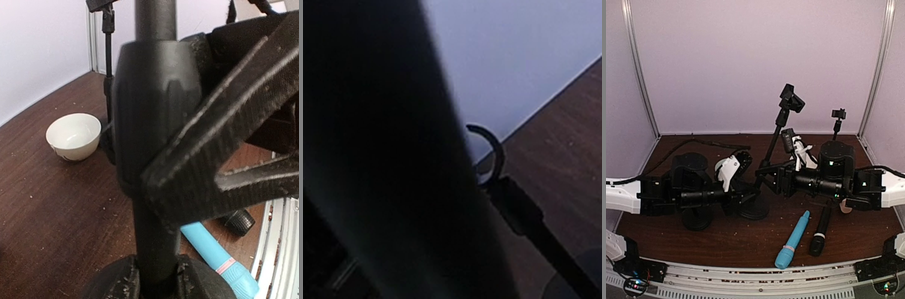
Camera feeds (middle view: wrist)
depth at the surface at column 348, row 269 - 15.8 cm
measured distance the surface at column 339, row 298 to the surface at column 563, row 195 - 43.3 cm
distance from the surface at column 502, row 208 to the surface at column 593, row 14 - 51.3 cm
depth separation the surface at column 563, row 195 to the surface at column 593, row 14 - 19.7 cm
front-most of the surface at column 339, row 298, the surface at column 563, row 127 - The surface at column 339, row 298
